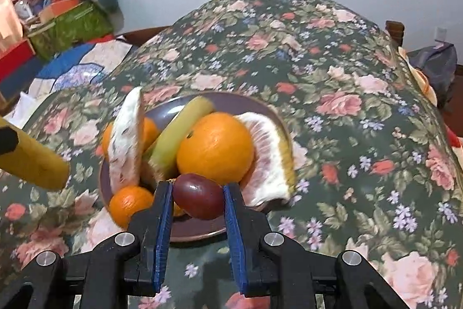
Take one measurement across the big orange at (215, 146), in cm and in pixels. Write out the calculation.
Real size ~ 5.6 cm
Opposite edges: (185, 138), (253, 157)
Size in pixels = sqrt((253 - 185)**2 + (157 - 138)**2) = 71 px
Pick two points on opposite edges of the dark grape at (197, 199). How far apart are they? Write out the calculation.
Real size ~ 1.9 cm
Opposite edges: (193, 216), (204, 177)
Size in pixels = sqrt((204 - 193)**2 + (216 - 177)**2) = 41 px
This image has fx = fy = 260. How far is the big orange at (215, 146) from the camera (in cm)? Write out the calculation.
Depth = focal length * real size / size in pixels = 260 * 5.6 / 71 = 20.5 cm
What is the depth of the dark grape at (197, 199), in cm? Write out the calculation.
Depth = focal length * real size / size in pixels = 260 * 1.9 / 41 = 12.0 cm
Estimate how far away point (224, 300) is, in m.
0.146
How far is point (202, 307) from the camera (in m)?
0.144
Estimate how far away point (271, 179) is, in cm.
19.0
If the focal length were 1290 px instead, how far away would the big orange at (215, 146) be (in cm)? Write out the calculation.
Depth = focal length * real size / size in pixels = 1290 * 5.6 / 71 = 101.7 cm
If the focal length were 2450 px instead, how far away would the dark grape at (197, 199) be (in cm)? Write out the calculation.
Depth = focal length * real size / size in pixels = 2450 * 1.9 / 41 = 113.5 cm
